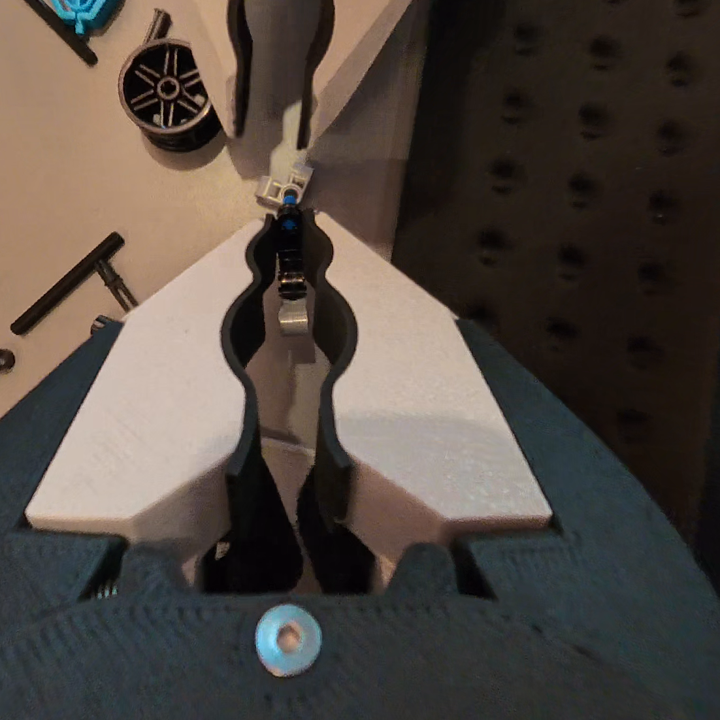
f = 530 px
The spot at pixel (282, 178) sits 16.9 centimeters from the camera.
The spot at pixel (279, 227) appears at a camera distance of 13.5 centimeters.
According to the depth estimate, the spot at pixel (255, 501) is 17.6 centimeters from the camera.
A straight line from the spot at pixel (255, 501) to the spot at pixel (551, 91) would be 15.7 centimeters long.
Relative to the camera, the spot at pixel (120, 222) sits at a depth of 16.4 centimeters.
